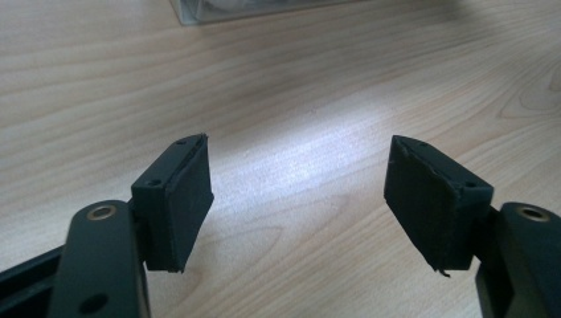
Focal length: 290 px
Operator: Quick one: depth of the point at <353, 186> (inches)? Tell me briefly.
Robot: The distance between the lens and the point at <353, 186> is 6.0 inches.
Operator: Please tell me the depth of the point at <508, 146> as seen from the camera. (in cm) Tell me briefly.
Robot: From the lens, the point at <508, 146> is about 19.0 centimetres away.
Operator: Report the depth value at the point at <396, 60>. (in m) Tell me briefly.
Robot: The point at <396, 60> is at a depth of 0.207 metres.
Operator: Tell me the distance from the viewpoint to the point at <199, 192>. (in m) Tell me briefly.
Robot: Relative to the camera, the point at <199, 192> sits at a depth of 0.090 metres.
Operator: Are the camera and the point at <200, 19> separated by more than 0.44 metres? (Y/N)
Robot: N
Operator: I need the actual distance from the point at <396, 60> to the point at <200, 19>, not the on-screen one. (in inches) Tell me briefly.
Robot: Taking depth into account, the point at <396, 60> and the point at <200, 19> are 5.4 inches apart.
